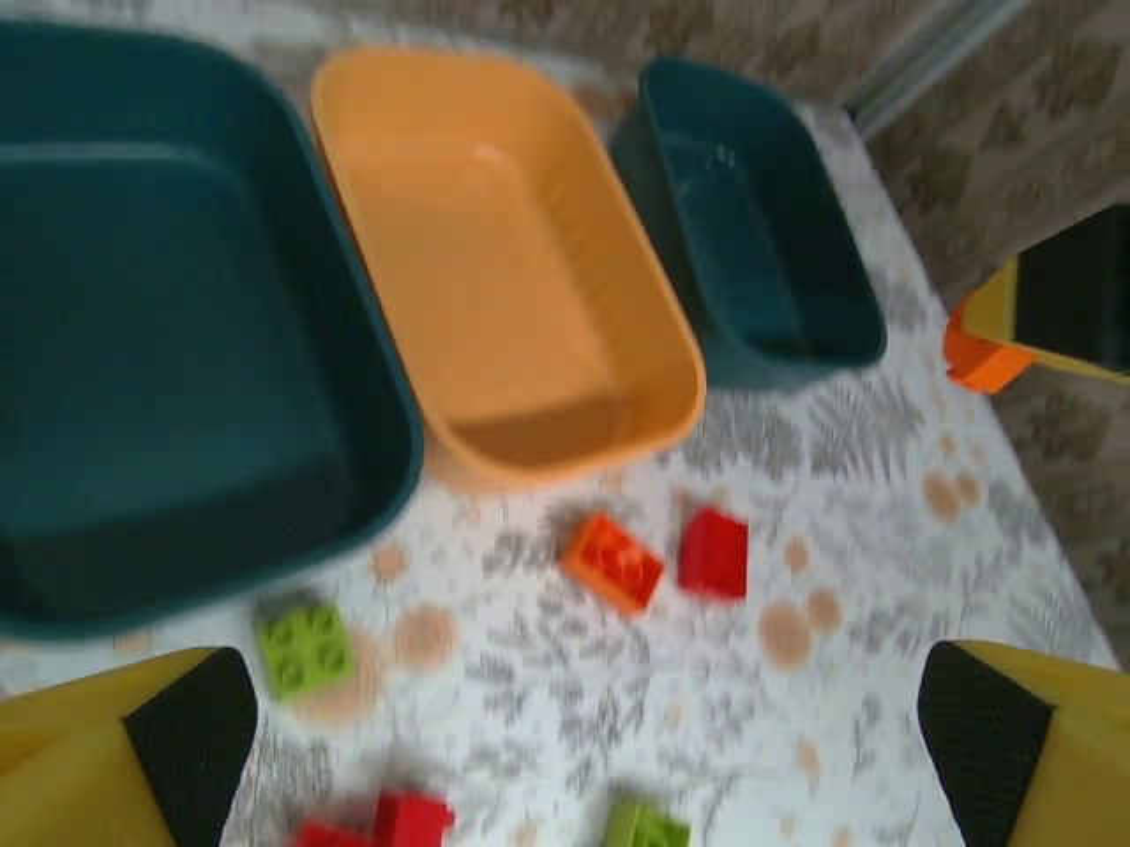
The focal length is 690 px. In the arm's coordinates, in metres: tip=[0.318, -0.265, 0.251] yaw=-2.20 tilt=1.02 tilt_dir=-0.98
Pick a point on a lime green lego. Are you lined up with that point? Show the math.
Lime green lego: pixel (304, 643)
Going straight down, the gripper lands at: (305, 743)
Offset right in the picture ≈ -0.009 m
Offset up in the picture ≈ 0.035 m
Picture right, in the arm's axes = (cos(yaw), sin(yaw)) = (cos(-2.20), sin(-2.20)) = (-0.589, -0.808)
Picture up, in the arm's axes = (-sin(yaw), cos(yaw)) = (0.808, -0.589)
Move = offset right × picture right + offset up × picture up = -0.009 × (-0.589, -0.808) + 0.035 × (0.808, -0.589) = (0.034, -0.013) m
New position = tip + move = (0.318, -0.265) + (0.034, -0.013) = (0.352, -0.278) m
Distance to move = √(0.034² + (-0.013)²) = 0.036 m
Lined up (within 0.02 m)? 0.036 ≥ 0.02, so no
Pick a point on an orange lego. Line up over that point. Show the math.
Orange lego: pixel (606, 560)
Going straight down, the gripper lands at: (305, 743)
Offset right in the picture ≈ 0.133 m
Offset up in the picture ≈ 0.087 m
Picture right, in the arm's axes = (cos(yaw), sin(yaw)) = (cos(-2.20), sin(-2.20)) = (-0.589, -0.808)
Picture up, in the arm's axes = (-sin(yaw), cos(yaw)) = (0.808, -0.589)
Move = offset right × picture right + offset up × picture up = 0.133 × (-0.589, -0.808) + 0.087 × (0.808, -0.589) = (-0.008, -0.159) m
New position = tip + move = (0.318, -0.265) + (-0.008, -0.159) = (0.310, -0.424) m
Distance to move = √((-0.008)² + (-0.159)²) = 0.159 m
Lined up already (within 0.02 m)? 0.159 ≥ 0.02, so no
